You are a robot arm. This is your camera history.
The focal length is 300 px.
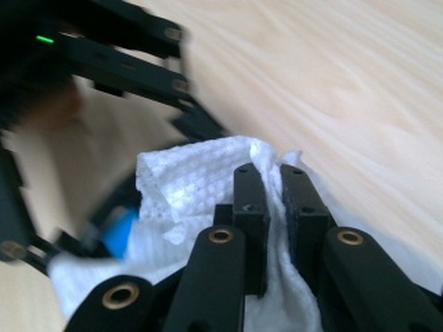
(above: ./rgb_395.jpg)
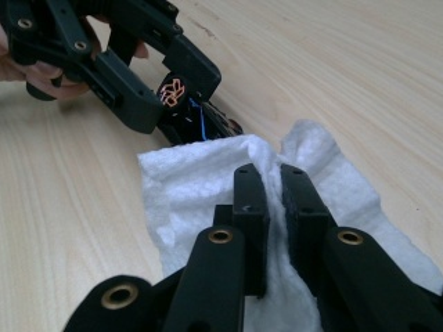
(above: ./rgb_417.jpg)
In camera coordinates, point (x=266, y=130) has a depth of 8.9 inches.
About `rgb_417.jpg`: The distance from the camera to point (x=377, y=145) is 8.0 inches.
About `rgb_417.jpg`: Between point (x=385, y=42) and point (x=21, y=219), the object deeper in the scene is point (x=385, y=42).
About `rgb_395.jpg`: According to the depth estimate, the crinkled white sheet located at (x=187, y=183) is 4.1 inches from the camera.
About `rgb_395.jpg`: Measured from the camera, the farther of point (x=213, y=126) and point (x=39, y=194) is point (x=39, y=194).
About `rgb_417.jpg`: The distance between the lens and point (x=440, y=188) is 6.9 inches.
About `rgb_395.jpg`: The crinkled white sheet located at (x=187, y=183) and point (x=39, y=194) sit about 4.8 inches from each other.
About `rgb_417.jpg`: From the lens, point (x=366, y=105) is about 9.0 inches away.
